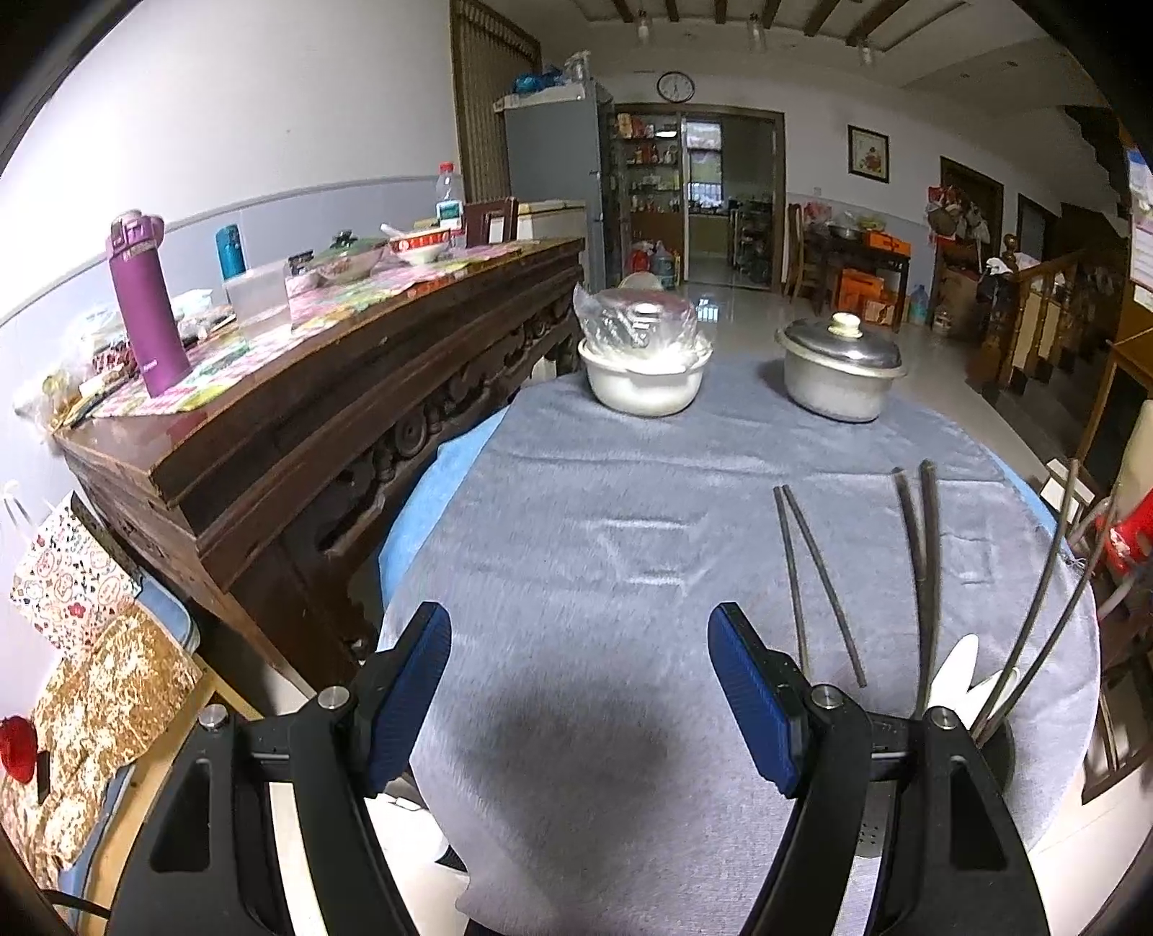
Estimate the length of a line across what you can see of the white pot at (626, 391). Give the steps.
True size ≈ 15.1 cm
Edge pixels: (588, 376), (700, 384)
Size in pixels = sqrt((700 - 588)^2 + (384 - 376)^2) = 112 px
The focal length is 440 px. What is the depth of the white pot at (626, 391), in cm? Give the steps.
Depth = focal length * true size / size in pixels = 440 * 15.1 / 112 = 59.3 cm
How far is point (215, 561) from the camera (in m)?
0.24
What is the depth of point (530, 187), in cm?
245.9
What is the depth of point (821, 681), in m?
0.27
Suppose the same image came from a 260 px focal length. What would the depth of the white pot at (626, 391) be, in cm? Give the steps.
Depth = focal length * true size / size in pixels = 260 * 15.1 / 112 = 35.1 cm
